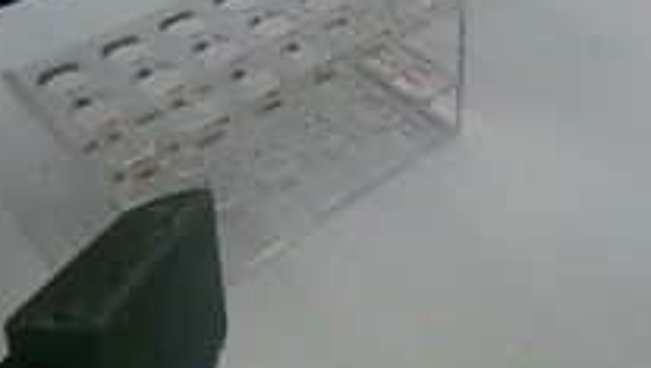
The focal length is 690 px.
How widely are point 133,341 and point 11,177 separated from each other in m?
0.28

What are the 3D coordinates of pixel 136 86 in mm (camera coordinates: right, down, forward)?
(-65, -33, 253)

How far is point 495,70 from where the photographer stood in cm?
34.5

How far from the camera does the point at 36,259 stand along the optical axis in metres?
0.29

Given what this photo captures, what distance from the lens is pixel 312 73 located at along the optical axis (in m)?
0.25

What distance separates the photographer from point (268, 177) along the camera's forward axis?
0.863 feet

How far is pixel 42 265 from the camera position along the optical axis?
0.947ft

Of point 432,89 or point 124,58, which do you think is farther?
point 432,89

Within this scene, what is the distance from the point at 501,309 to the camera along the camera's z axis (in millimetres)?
244

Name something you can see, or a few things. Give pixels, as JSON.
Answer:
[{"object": "clear rack", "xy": [237, 108]}]

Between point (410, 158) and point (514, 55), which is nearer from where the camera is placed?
point (410, 158)

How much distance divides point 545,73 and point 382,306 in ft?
0.53

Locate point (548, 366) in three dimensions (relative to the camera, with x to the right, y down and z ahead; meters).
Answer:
(0.077, 0.063, 0.226)

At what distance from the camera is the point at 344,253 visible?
27.3cm

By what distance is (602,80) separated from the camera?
330mm

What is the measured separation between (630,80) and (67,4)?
0.33 metres

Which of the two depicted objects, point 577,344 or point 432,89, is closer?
point 577,344

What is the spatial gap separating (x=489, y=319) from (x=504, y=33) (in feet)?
0.61
